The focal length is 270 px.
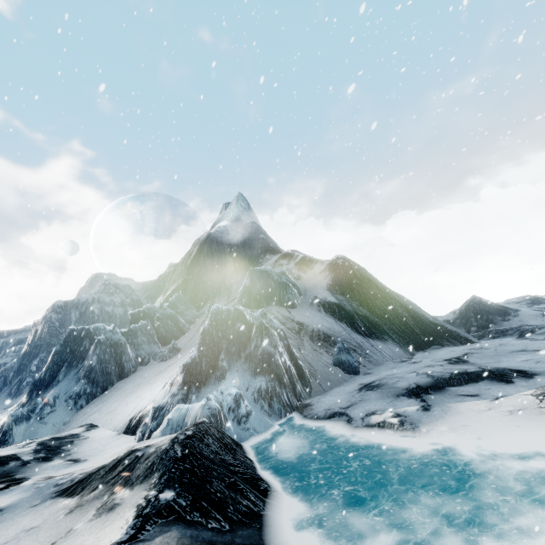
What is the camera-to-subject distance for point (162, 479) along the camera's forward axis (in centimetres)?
526

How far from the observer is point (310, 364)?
16312 millimetres

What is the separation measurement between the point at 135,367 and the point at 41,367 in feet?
152

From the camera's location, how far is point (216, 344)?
15430mm

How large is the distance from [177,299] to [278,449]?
1112 inches

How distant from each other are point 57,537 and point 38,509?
7.09 feet

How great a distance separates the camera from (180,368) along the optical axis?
14.7 meters

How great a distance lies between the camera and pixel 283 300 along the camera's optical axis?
2356 cm

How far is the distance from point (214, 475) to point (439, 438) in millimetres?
5485

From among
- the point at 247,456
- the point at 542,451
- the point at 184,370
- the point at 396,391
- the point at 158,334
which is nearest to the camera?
the point at 542,451

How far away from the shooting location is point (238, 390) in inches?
457

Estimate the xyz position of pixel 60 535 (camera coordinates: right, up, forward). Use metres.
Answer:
(-3.64, -4.50, 4.67)

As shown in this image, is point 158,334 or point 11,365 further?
point 11,365

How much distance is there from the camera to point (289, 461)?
7.69 meters

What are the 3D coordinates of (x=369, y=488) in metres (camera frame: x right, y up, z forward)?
(2.01, -4.49, 5.67)

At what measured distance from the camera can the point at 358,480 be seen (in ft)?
19.8

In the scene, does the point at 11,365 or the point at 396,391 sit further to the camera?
the point at 11,365

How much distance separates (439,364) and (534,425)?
22.6 ft

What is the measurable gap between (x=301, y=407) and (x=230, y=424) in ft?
11.5

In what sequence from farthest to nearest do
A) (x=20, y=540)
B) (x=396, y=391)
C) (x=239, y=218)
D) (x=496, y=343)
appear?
(x=239, y=218)
(x=496, y=343)
(x=396, y=391)
(x=20, y=540)

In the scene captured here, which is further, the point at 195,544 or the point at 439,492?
the point at 439,492

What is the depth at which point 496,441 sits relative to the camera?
6.09 m

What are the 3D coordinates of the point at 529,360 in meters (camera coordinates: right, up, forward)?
(11.19, -3.84, 11.88)
